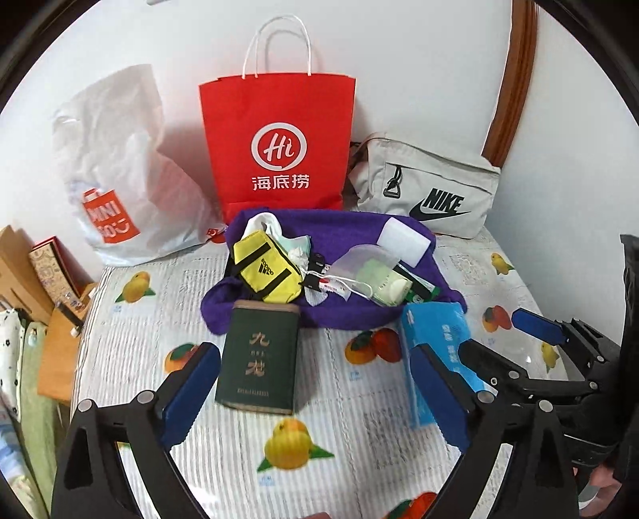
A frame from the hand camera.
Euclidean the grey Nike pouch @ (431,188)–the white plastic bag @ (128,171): 49.8 centimeters.
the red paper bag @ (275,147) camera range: 33.5 centimeters.
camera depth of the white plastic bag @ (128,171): 22.7 centimeters.
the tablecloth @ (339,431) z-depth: 24.4 centimeters.
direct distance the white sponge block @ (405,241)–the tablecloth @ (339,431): 29.8 centimeters.
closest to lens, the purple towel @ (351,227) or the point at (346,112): The point at (346,112).
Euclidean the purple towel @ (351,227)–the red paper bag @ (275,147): 20.0 centimeters.
